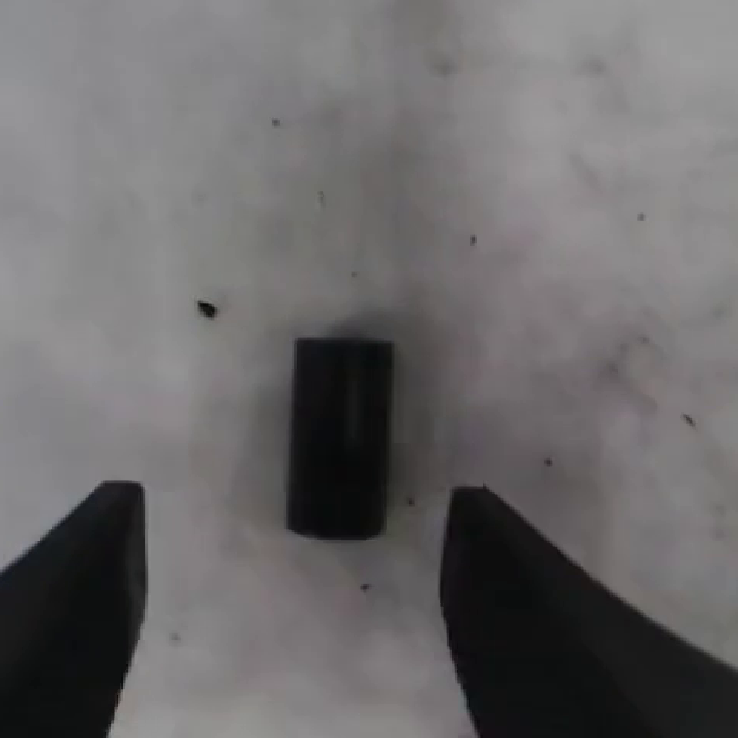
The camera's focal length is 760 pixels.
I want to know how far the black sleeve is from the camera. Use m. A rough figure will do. Somewhere near 0.13 m.
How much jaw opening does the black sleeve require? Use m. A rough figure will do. I'd say 0.02 m.
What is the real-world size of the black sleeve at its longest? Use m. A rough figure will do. Estimated 0.04 m.
